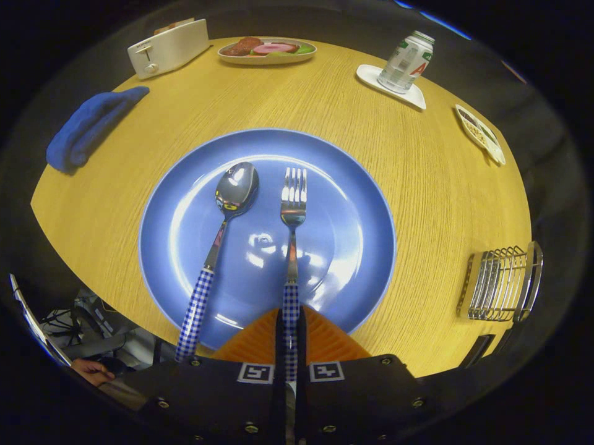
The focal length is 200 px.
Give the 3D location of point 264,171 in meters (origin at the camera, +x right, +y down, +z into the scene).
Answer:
(-0.029, -0.052, 0.174)

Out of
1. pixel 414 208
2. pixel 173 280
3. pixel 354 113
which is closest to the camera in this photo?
pixel 173 280

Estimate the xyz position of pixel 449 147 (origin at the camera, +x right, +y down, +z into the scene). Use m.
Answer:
(0.246, -0.142, 0.235)

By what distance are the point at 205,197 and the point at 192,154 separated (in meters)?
0.046

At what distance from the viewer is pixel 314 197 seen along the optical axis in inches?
6.79

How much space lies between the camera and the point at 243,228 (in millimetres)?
159

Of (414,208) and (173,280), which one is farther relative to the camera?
(414,208)

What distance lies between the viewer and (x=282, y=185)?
0.173 meters

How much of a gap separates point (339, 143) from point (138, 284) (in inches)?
10.43

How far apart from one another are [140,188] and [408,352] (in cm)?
34.7

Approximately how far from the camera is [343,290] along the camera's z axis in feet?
0.482

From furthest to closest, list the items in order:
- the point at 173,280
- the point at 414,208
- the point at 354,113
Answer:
the point at 354,113
the point at 414,208
the point at 173,280

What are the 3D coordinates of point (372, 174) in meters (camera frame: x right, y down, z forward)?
(0.079, -0.058, 0.197)

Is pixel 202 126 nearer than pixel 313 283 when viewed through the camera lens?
No

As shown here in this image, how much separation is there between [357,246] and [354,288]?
0.129 ft

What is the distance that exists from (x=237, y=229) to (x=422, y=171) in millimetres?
224

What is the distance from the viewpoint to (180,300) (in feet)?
0.412

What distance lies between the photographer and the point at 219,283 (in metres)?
0.143

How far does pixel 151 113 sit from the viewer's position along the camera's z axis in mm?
205

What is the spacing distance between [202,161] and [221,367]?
0.572ft

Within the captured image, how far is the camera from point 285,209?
0.166 meters

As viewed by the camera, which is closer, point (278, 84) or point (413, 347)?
point (413, 347)

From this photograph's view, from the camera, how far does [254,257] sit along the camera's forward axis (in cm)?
15.3
